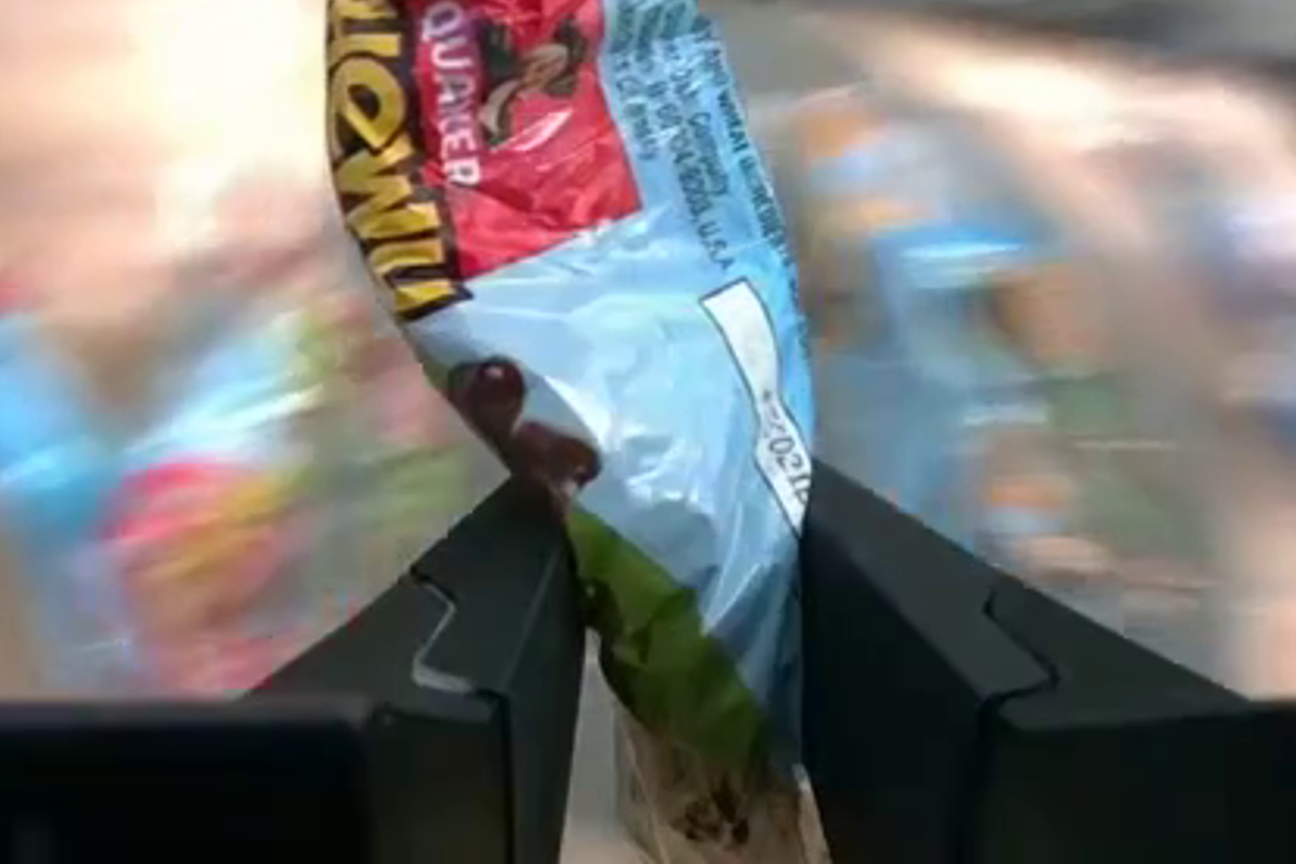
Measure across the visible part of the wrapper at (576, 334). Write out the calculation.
Physical size ~ 3.5 cm
Opposite edges: (437, 384), (792, 259)
Size in the image = sqrt((792 - 437)**2 + (384 - 259)**2) = 376 px
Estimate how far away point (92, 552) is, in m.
0.25
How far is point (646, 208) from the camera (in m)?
0.09
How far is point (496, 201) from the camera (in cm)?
8.6
